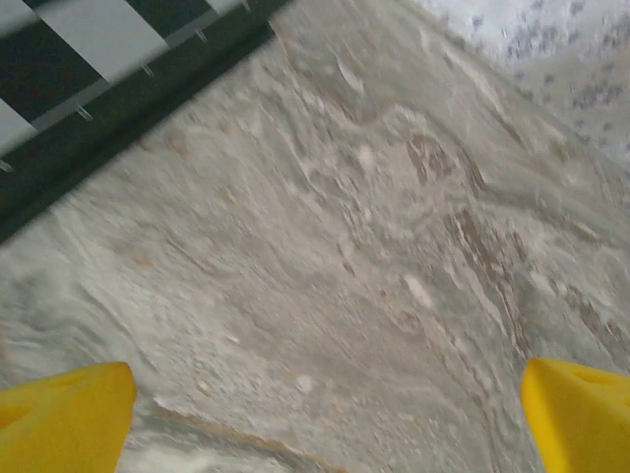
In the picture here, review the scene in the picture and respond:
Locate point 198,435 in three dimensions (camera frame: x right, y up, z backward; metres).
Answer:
(-0.065, -0.106, -0.205)

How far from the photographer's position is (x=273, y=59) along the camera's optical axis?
0.284m

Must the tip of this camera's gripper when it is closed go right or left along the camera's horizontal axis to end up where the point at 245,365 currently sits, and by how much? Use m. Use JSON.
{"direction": "left", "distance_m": 0.045}

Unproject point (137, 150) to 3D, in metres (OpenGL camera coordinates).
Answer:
(-0.106, 0.051, -0.224)

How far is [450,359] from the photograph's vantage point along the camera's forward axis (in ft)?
0.973

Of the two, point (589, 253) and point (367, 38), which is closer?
point (367, 38)

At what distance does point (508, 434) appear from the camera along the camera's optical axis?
307mm

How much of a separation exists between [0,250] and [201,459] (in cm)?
14.5

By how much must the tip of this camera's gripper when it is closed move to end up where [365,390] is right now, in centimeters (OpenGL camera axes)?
(2.9, -6.7, -16.4)

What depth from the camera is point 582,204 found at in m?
0.437

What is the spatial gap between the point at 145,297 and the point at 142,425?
0.212ft

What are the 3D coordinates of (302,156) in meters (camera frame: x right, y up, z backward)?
(-0.012, 0.058, -0.276)

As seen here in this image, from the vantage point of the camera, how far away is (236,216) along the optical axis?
24.3cm

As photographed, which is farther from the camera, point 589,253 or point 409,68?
point 589,253

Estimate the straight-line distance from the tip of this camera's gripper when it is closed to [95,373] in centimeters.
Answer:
5.1

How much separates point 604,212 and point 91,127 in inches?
20.76

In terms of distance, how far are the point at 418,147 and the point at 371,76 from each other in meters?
0.072

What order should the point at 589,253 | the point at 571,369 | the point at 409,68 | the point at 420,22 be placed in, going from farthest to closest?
the point at 589,253 > the point at 420,22 > the point at 409,68 > the point at 571,369

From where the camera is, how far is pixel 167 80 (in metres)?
0.201

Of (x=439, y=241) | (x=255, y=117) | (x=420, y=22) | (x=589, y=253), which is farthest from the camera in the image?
(x=589, y=253)

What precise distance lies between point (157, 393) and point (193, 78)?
0.180 meters

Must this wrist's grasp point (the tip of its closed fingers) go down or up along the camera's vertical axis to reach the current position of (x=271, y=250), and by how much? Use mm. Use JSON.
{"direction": "up", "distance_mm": 26}

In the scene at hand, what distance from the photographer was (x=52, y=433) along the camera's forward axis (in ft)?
0.222

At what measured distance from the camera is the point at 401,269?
294 mm

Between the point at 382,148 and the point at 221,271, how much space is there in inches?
6.51

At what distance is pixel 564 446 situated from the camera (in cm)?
7.8

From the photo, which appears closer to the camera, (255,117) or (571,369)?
(571,369)
